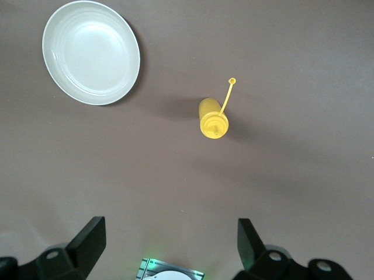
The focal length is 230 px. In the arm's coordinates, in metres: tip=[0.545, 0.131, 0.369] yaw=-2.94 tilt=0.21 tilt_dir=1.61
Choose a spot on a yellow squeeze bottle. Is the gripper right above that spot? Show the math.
Yellow squeeze bottle: at (213, 119)
Where the gripper would land: (187, 114)
Offset right in the image ≈ 0.047 m
Offset up in the image ≈ 0.024 m, ignoring height (the point only appears below the landing spot because of the viewpoint)
Image right, in the arm's axes = (cos(yaw), sin(yaw)) = (cos(-2.94), sin(-2.94)) = (-0.980, -0.200)
Image up, in the arm's axes = (-sin(yaw), cos(yaw)) = (0.200, -0.980)
Move = offset right × image right + offset up × image up = 0.047 × (-0.980, -0.200) + 0.024 × (0.200, -0.980) = (-0.041, -0.033) m
New position = tip + move = (0.545, 0.131) + (-0.041, -0.033) = (0.504, 0.098) m
Length of the move = √((-0.041)² + (-0.033)²) = 0.053 m
Lined up (within 0.02 m)? 0.053 ≥ 0.02, so no
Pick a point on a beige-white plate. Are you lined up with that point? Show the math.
Beige-white plate: at (90, 52)
Where the gripper would land: (187, 114)
Offset right in the image ≈ -0.201 m
Offset up in the image ≈ 0.136 m
Image right, in the arm's axes = (cos(yaw), sin(yaw)) = (cos(-2.94), sin(-2.94)) = (-0.980, -0.200)
Image up, in the arm's axes = (-sin(yaw), cos(yaw)) = (0.200, -0.980)
Move = offset right × image right + offset up × image up = -0.201 × (-0.980, -0.200) + 0.136 × (0.200, -0.980) = (0.224, -0.093) m
New position = tip + move = (0.545, 0.131) + (0.224, -0.093) = (0.769, 0.038) m
Length of the move = √(0.224² + (-0.093)²) = 0.243 m
Lined up (within 0.02 m)? 0.243 ≥ 0.02, so no
